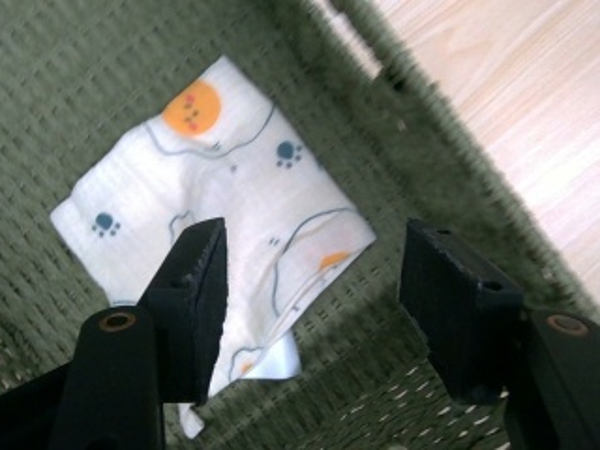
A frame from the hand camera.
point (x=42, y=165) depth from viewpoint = 244 millimeters
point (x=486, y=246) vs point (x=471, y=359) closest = Point (x=471, y=359)
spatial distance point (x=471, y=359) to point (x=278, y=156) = 179 millimeters
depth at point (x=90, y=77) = 243 millimeters
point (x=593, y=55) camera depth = 260 millimeters
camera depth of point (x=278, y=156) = 237 millimeters
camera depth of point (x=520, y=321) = 73 millimeters
